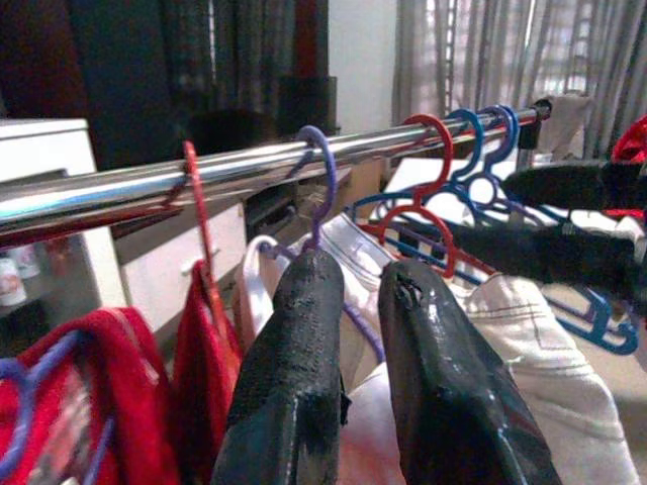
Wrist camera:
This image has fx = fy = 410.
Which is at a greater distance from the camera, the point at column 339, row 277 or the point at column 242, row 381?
point at column 339, row 277
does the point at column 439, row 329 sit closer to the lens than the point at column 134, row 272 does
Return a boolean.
true
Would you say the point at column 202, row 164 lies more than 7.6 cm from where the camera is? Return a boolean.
true
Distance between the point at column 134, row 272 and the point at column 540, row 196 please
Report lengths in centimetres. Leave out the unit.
85.3
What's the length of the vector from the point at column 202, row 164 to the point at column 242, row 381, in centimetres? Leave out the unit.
14.6
